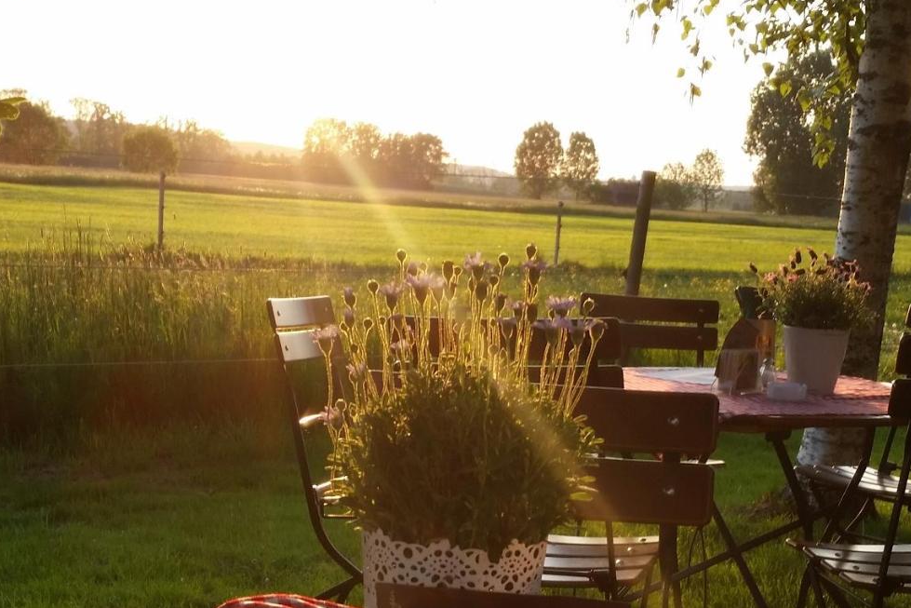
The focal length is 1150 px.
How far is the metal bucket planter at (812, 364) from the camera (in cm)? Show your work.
Opposite edges: (815, 328), (815, 395)
True size ≈ 20.2 cm
Apparent size = 395 - 328 = 67 px
Distance = focal length · true size / apparent size = 1150 · 20.2 / 67 = 346.7 cm
